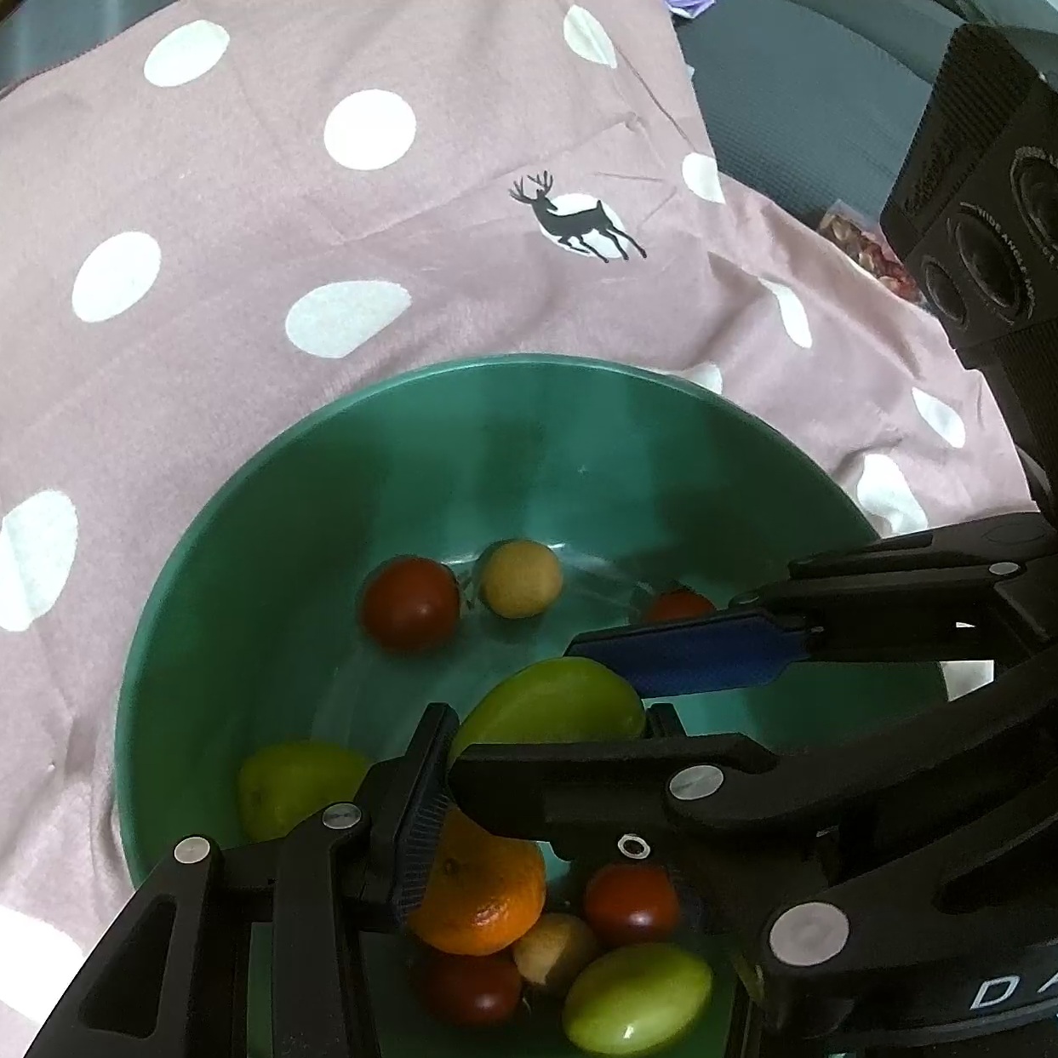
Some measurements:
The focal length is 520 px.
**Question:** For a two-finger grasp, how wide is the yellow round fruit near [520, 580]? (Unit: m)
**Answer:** 0.029 metres

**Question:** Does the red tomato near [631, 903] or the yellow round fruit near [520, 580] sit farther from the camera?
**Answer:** the yellow round fruit

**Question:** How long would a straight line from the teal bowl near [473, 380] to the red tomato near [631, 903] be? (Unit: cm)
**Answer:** 15.0 centimetres

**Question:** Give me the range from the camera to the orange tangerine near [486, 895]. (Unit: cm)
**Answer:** 11.2 centimetres

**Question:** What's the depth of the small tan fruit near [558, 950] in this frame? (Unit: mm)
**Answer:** 119 millimetres

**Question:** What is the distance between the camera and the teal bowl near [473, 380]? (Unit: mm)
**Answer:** 129 millimetres

